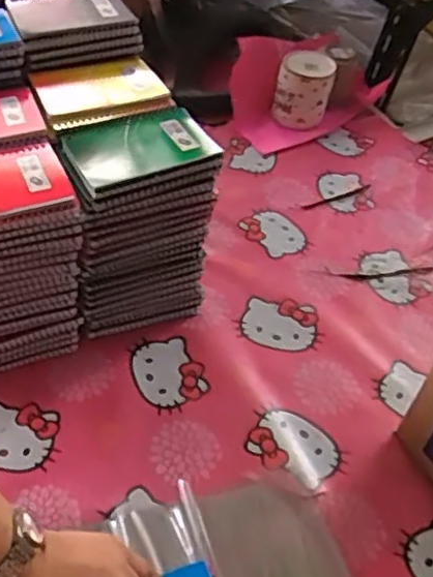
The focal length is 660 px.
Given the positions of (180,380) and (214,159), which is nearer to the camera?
(214,159)

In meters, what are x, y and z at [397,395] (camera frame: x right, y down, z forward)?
(0.182, 0.106, 0.739)

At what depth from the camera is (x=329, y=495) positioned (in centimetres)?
64.6

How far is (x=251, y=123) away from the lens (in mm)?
1001

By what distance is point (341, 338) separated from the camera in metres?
0.773

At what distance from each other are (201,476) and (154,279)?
19.7 cm

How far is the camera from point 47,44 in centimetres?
67.1

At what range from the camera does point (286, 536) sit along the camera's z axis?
60.5cm

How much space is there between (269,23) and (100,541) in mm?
994

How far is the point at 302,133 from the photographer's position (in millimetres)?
1008

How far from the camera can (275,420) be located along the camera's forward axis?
69.0cm

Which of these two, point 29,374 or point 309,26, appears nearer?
point 29,374

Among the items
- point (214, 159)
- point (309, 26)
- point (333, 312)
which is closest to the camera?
point (214, 159)

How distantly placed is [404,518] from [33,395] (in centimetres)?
36.0

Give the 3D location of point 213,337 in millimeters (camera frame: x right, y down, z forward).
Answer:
(-6, 51, 745)

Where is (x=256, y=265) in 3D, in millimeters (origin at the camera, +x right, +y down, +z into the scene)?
(46, -32, 825)

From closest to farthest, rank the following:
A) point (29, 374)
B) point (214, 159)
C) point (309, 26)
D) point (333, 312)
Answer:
point (214, 159), point (29, 374), point (333, 312), point (309, 26)

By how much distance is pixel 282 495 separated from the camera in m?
0.637

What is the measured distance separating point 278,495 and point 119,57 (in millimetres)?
478

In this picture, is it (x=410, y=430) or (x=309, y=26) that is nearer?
(x=410, y=430)

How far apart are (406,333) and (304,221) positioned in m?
0.195

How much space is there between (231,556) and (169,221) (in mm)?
300

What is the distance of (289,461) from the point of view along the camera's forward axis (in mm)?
662
